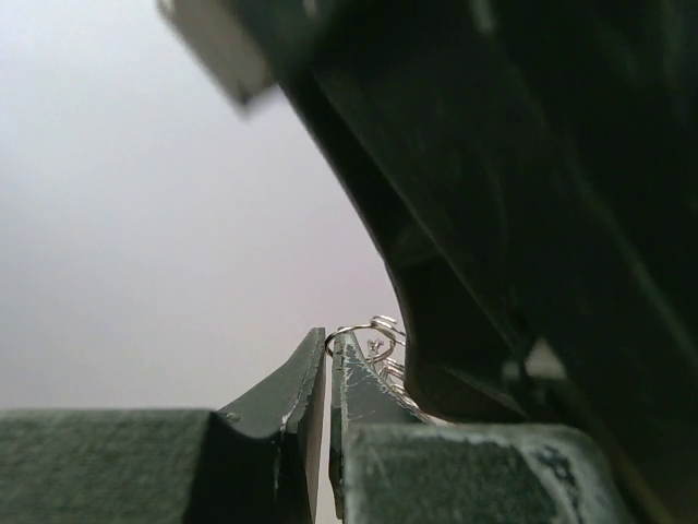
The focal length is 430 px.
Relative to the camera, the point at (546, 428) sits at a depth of 1.3 inches.
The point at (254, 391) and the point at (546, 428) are 2.7 inches apart.
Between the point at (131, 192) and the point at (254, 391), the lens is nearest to the point at (254, 391).
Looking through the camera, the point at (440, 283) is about 3.1 inches away.
